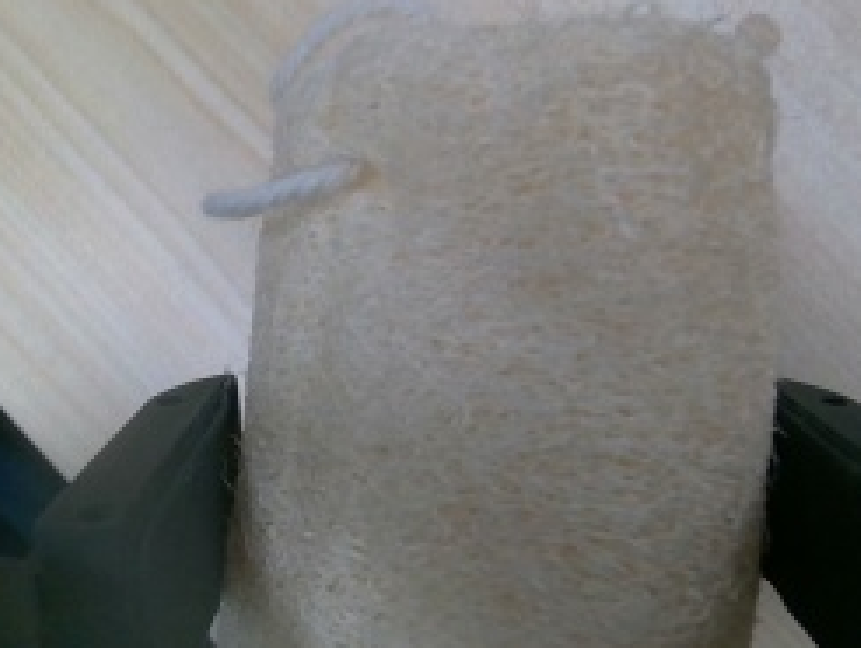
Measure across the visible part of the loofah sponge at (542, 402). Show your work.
True size ~ 4.8 cm
Edges: (248, 399), (773, 405)
Apparent size = sqrt((773 - 248)**2 + (405 - 399)**2) = 525 px
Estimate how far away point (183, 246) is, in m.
0.145
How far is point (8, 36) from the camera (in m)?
0.147
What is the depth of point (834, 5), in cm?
10.7
